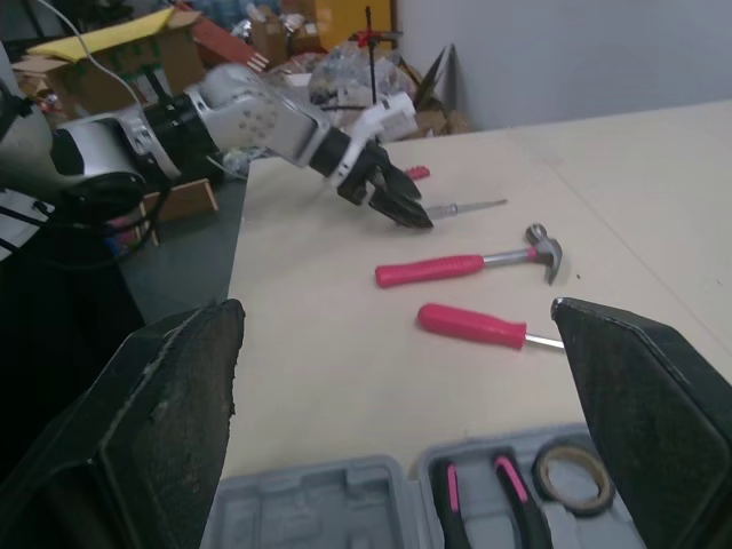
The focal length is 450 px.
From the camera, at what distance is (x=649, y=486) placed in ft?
0.224

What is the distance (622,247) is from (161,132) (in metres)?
0.451

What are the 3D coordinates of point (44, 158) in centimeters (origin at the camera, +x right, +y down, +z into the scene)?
(-23.9, -8.7, 33.3)

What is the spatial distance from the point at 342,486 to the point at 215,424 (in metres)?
0.222

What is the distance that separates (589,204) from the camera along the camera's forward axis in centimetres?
51.7

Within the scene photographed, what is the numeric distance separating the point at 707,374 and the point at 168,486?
7.8 centimetres

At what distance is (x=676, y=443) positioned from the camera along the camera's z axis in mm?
63

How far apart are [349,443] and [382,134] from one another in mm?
300

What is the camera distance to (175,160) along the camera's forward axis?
15.90 inches

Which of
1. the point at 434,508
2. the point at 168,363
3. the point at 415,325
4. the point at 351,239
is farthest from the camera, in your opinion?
the point at 351,239

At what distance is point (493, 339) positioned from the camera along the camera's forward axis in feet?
1.199

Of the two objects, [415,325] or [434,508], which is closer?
[434,508]

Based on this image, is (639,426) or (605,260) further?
(605,260)

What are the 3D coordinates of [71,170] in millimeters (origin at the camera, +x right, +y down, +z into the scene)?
(-230, -81, 350)

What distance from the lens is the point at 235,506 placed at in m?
0.271

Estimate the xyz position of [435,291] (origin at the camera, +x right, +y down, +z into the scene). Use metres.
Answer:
(0.065, 0.015, 0.422)

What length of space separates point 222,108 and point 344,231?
178 millimetres

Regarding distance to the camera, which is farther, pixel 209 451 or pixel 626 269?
pixel 626 269

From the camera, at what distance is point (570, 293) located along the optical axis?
40.7 centimetres

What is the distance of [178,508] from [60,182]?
366 millimetres

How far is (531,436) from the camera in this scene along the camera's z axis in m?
0.288

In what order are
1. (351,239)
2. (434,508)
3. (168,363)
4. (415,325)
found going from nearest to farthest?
(168,363) < (434,508) < (415,325) < (351,239)

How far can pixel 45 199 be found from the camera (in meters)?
0.352
